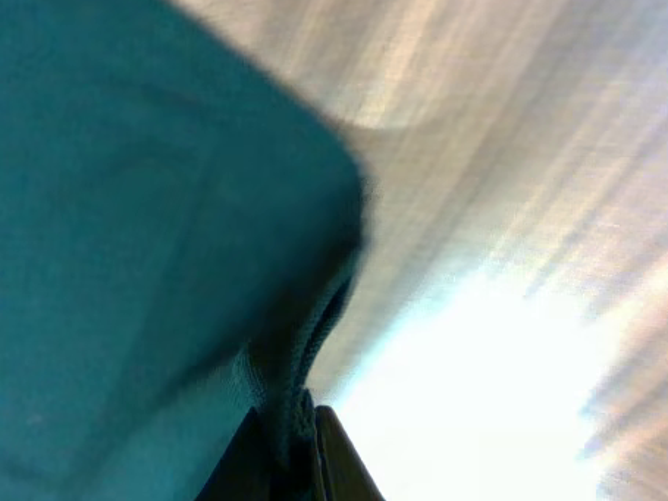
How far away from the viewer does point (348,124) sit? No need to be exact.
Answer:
178 mm
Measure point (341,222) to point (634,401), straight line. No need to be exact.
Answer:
126 mm
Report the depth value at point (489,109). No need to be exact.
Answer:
163 mm
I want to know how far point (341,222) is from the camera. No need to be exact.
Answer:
194 mm
